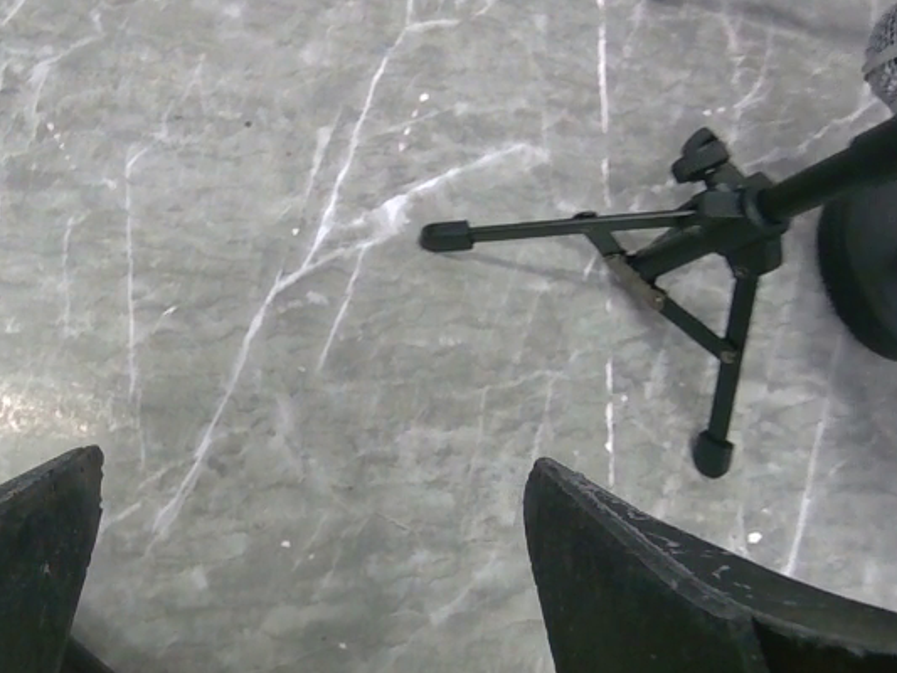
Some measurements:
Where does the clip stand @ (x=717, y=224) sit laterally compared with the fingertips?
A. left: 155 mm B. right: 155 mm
B.
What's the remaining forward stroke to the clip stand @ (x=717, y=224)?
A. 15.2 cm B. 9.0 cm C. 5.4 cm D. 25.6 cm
A.
